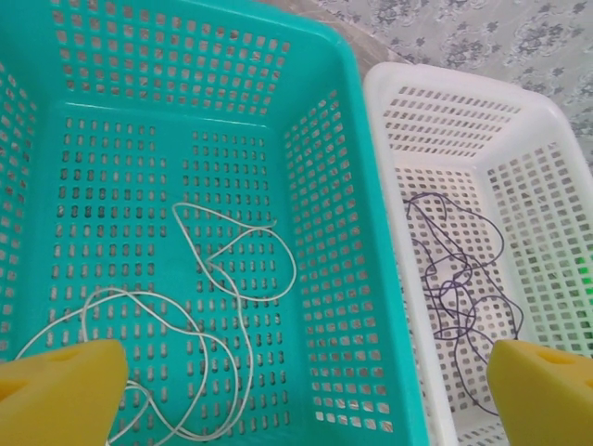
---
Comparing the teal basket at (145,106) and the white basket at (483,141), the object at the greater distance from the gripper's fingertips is the white basket.
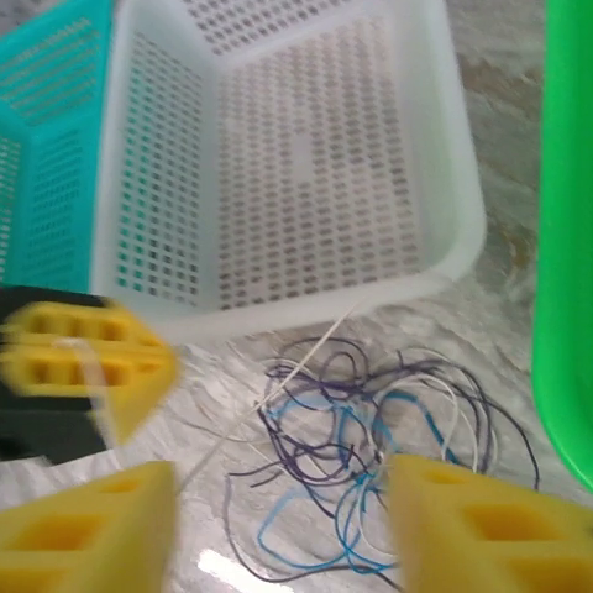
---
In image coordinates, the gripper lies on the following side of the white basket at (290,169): left.
